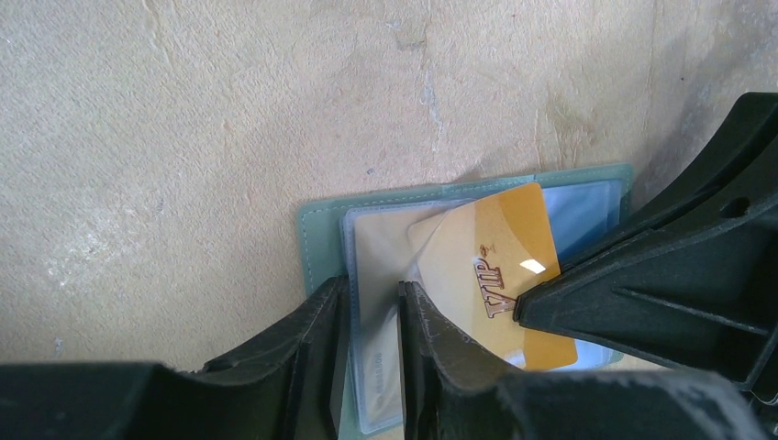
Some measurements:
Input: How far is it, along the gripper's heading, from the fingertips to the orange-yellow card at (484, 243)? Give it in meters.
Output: ~0.020 m.
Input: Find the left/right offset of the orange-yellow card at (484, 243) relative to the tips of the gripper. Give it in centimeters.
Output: Right 4.4 cm.
